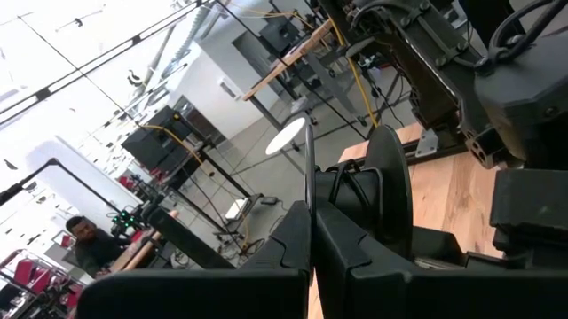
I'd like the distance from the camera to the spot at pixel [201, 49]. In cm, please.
527.5cm
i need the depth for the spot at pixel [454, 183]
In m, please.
0.559m
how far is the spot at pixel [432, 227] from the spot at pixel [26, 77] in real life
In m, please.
4.141m
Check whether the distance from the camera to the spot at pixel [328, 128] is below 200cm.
No
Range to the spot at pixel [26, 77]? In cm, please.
308.1cm
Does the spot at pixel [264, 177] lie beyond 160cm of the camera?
Yes
